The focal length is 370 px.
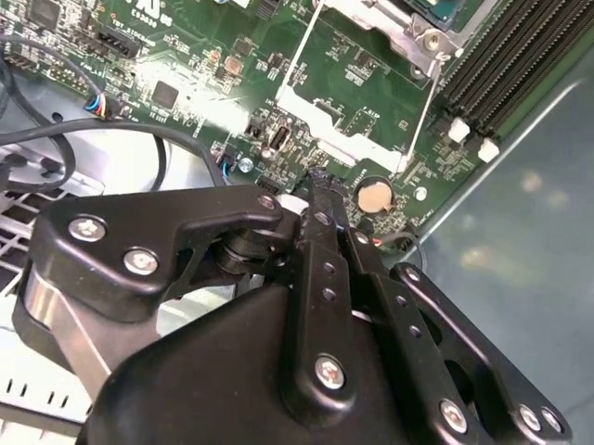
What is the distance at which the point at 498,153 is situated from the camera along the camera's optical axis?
0.636 ft

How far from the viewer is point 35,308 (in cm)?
7.1

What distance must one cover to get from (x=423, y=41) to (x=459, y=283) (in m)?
0.132

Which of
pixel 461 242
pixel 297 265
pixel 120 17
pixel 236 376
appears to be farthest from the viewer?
pixel 461 242

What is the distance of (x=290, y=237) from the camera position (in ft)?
0.383

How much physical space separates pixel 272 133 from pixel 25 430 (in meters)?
0.201

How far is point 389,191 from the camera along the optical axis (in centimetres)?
20.5

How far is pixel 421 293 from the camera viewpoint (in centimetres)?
11.3

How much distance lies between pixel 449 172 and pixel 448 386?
155 millimetres

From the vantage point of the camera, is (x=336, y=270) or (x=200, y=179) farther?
(x=200, y=179)

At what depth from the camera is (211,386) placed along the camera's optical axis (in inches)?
2.26

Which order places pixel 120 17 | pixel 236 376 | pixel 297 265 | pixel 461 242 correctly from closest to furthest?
1. pixel 236 376
2. pixel 297 265
3. pixel 120 17
4. pixel 461 242

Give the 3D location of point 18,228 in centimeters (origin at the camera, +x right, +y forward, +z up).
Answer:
(-13.7, 18.0, -0.4)

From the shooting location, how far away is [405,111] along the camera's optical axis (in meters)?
0.187

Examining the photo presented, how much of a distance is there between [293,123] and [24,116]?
138 mm

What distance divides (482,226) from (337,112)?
3.89 inches

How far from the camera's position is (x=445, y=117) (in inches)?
6.69

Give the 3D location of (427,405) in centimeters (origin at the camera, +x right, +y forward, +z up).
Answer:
(2.4, 6.6, -3.3)

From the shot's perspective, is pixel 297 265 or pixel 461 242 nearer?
pixel 297 265

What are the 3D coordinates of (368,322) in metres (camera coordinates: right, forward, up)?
(0.019, 0.094, -0.026)

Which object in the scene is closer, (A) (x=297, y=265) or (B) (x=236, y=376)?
(B) (x=236, y=376)

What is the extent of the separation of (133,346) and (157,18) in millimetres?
153

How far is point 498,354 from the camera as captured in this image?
3.96 inches
